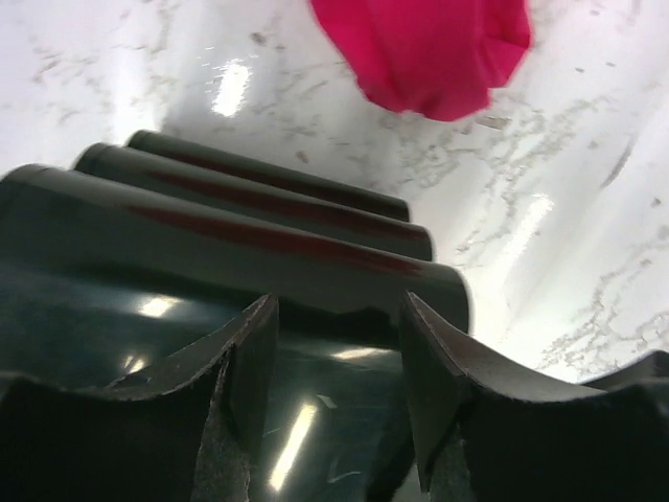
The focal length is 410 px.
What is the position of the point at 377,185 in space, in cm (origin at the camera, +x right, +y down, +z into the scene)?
(2.9, -5.3, 32.5)

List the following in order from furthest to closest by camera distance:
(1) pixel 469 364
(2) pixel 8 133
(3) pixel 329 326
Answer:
1. (2) pixel 8 133
2. (3) pixel 329 326
3. (1) pixel 469 364

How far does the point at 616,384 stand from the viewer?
0.548 ft

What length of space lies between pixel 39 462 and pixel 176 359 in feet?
0.163

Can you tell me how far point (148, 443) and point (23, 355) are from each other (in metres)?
0.126

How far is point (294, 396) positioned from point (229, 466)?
7.5 centimetres

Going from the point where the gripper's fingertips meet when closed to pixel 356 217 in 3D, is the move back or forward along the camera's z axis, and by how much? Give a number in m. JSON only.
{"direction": "forward", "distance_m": 0.072}

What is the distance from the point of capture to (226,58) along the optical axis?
0.928 feet

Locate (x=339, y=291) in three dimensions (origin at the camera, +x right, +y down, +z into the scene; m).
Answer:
(-0.001, 0.015, 0.160)

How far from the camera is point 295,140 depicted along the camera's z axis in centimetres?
30.8

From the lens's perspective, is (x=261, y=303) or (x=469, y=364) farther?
(x=261, y=303)

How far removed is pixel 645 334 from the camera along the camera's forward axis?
0.402 metres

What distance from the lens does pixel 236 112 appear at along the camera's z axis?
297mm

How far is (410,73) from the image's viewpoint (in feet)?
0.805

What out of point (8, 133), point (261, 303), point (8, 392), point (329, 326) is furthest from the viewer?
point (8, 133)

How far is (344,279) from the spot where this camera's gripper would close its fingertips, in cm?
1.6

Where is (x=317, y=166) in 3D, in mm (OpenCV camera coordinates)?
(-18, -66, 317)

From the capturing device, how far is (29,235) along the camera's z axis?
0.139 m

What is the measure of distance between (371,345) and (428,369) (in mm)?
59

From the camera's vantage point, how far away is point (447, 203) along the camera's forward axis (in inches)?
13.20

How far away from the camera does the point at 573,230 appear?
13.87 inches

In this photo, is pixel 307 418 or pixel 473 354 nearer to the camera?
pixel 473 354

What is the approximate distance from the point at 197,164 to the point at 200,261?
0.125 m

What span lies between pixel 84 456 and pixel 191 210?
131 millimetres

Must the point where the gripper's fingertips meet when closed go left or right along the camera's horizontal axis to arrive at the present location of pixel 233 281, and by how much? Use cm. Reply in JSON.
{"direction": "left", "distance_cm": 3.8}

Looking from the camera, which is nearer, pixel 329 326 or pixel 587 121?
pixel 329 326

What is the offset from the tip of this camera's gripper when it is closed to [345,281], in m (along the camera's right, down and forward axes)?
(0.004, -0.007, 0.014)
